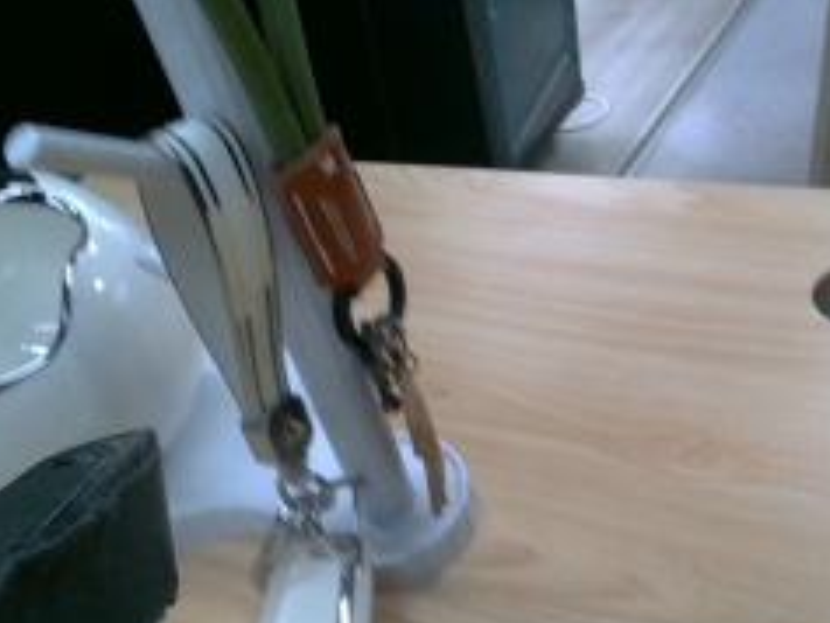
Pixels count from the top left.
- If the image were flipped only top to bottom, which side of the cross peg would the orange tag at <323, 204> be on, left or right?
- Right
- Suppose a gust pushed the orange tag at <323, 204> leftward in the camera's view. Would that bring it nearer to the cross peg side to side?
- Yes
